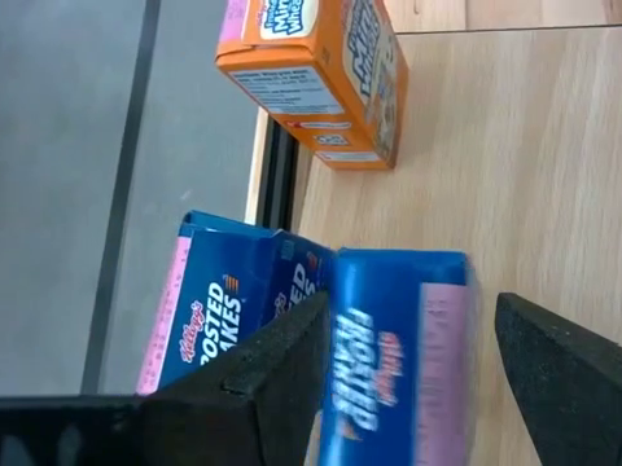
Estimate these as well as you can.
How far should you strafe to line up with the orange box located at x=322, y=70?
1.2 inches left.
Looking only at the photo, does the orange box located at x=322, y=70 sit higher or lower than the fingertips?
Higher.
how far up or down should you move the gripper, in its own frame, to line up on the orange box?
2.4 inches up.
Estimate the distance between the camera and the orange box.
About 6.1 inches.
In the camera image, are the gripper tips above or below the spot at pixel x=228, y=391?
Above.
